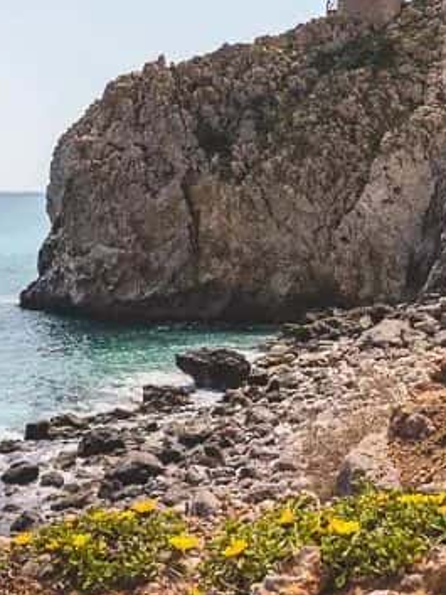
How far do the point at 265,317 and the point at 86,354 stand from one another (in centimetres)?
1166

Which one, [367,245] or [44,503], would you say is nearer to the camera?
[44,503]

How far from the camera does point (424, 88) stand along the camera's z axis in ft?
163

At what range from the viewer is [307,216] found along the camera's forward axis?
1934 inches

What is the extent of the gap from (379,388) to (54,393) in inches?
576

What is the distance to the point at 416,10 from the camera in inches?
2231

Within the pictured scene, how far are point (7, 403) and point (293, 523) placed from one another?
83.7ft

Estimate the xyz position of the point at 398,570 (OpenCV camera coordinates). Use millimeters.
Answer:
(1294, 1993, 7070)

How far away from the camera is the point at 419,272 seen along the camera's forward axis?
151 feet

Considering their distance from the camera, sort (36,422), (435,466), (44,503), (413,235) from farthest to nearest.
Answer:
(413,235), (36,422), (44,503), (435,466)

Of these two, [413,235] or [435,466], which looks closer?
[435,466]

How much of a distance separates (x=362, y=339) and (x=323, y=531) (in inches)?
941

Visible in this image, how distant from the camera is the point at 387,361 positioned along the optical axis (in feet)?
88.5

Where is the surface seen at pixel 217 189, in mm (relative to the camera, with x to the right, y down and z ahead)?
(-266, -5784, 50295)

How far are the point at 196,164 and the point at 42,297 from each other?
12.1 metres

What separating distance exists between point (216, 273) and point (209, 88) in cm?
1092

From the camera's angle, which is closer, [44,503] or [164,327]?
[44,503]

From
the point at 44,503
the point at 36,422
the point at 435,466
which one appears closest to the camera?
the point at 435,466

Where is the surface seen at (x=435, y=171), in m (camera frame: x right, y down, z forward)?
(10.80, -6.41, 46.97)

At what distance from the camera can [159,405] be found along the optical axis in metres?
29.7

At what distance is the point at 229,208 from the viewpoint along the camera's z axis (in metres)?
50.0

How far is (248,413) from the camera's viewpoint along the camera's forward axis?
26.1 metres

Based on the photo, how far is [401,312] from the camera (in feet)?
120
